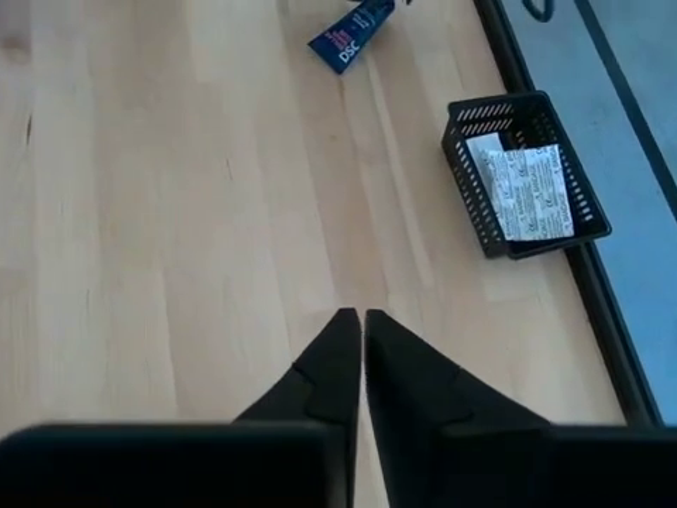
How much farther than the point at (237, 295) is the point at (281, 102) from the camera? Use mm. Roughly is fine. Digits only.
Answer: 68
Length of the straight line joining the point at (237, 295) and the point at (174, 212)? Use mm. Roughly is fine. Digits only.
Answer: 91
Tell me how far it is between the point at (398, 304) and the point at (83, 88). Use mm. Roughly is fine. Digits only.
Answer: 344
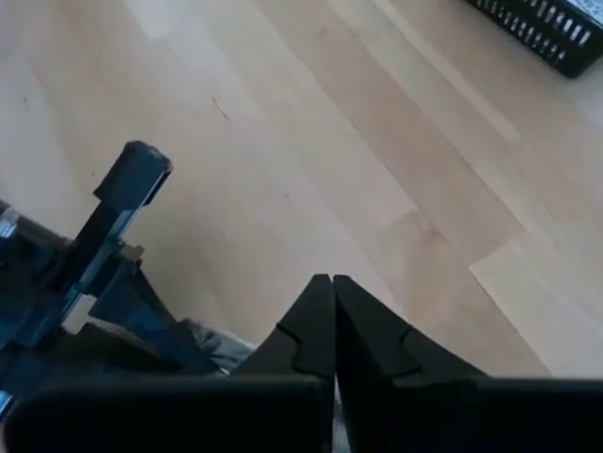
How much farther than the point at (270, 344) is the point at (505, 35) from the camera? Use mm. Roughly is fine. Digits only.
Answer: 246
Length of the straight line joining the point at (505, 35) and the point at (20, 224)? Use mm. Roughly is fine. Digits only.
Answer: 343
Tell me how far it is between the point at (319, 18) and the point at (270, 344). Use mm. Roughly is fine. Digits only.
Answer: 326
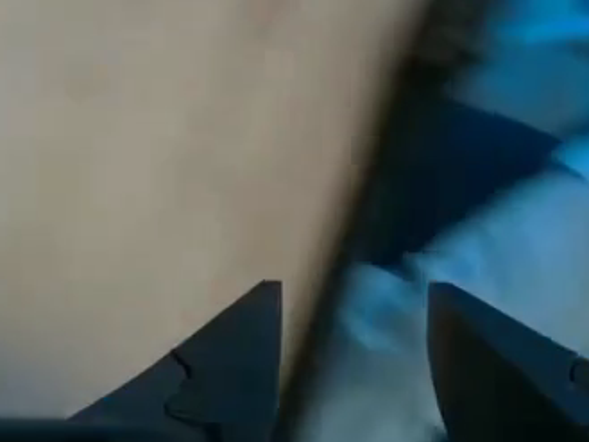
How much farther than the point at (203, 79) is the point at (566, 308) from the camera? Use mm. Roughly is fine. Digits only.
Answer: 80
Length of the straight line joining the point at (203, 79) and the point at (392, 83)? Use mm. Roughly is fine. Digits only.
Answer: 117
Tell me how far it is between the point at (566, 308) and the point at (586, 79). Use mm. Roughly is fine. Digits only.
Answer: 162
